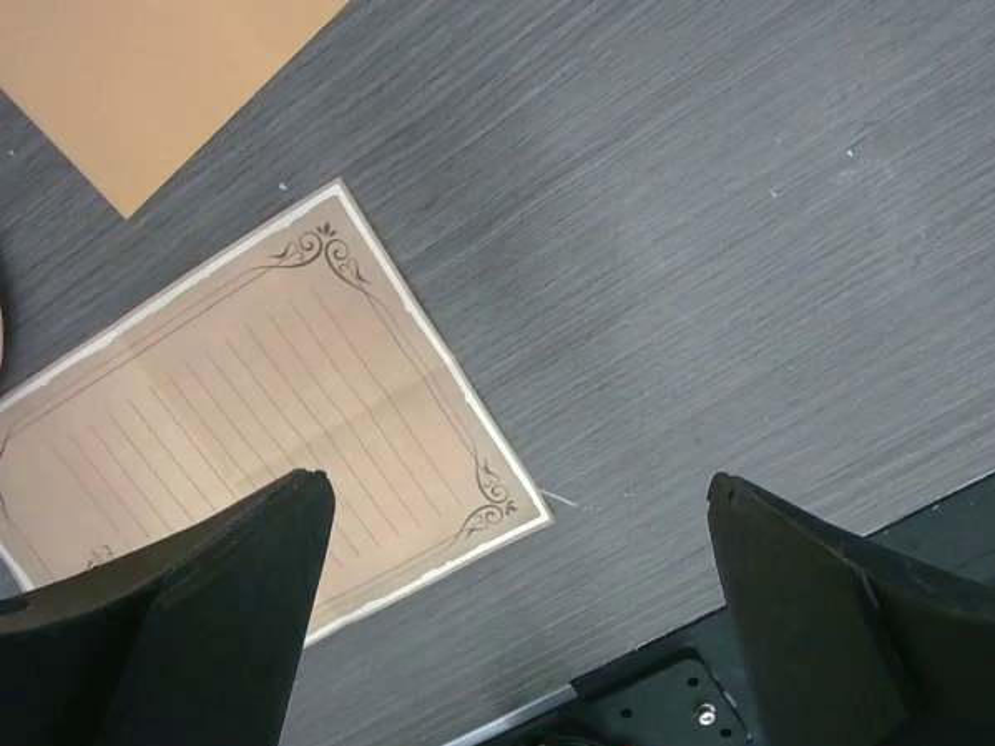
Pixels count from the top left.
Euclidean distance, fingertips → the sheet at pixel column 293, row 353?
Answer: 189 millimetres
